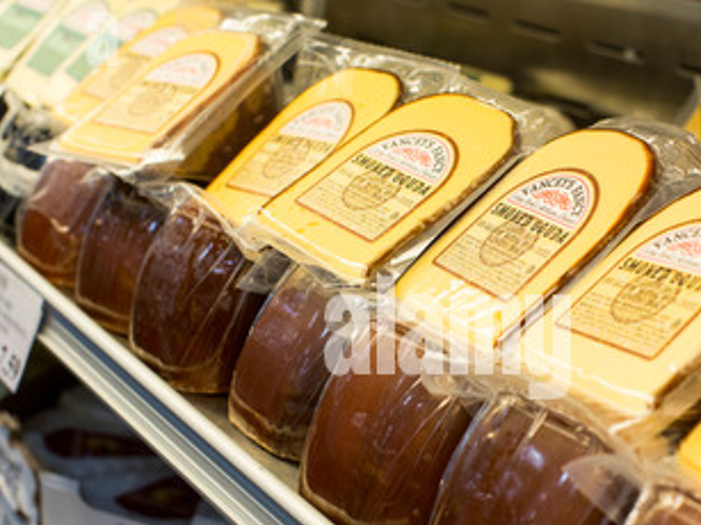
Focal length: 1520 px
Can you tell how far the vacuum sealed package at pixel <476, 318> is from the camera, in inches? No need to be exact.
around 18 inches

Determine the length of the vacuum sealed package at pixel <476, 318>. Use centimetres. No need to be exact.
around 15 centimetres

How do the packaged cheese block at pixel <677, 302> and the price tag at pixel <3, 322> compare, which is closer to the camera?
the packaged cheese block

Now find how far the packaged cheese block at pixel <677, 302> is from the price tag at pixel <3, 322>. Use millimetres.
around 317 millimetres

